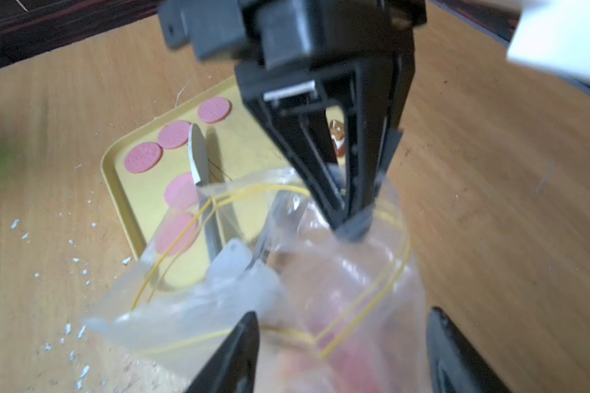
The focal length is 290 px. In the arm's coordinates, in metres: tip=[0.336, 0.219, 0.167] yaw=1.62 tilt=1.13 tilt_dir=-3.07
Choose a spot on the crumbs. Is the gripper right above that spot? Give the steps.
Crumbs: pixel (67, 329)
Where the gripper would land: (346, 369)
Error right in the picture ≈ -0.242 m
Error up in the picture ≈ 0.026 m
Picture right, in the arm's axes = (cos(yaw), sin(yaw)) = (cos(1.62), sin(1.62)) = (-0.049, 0.999)
Picture up, in the arm's axes = (-sin(yaw), cos(yaw)) = (-0.999, -0.049)
Move = error right × picture right + error up × picture up = -0.242 × (-0.049, 0.999) + 0.026 × (-0.999, -0.049) = (-0.014, -0.243) m
Goal = tip + move = (0.336, 0.219) + (-0.014, -0.243) = (0.322, -0.024) m
Length of the move = √((-0.014)² + (-0.243)²) = 0.243 m
Lined up (within 0.02 m)? 0.243 ≥ 0.02, so no
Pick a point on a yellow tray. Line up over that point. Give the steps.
Yellow tray: pixel (112, 186)
Where the gripper would land: (346, 369)
Error right in the picture ≈ -0.258 m
Error up in the picture ≈ 0.156 m
Picture right, in the arm's axes = (cos(yaw), sin(yaw)) = (cos(1.62), sin(1.62)) = (-0.049, 0.999)
Picture up, in the arm's axes = (-sin(yaw), cos(yaw)) = (-0.999, -0.049)
Move = error right × picture right + error up × picture up = -0.258 × (-0.049, 0.999) + 0.156 × (-0.999, -0.049) = (-0.143, -0.265) m
Goal = tip + move = (0.336, 0.219) + (-0.143, -0.265) = (0.193, -0.046) m
Length of the move = √((-0.143)² + (-0.265)²) = 0.301 m
Already lined up (within 0.02 m)? 0.301 ≥ 0.02, so no
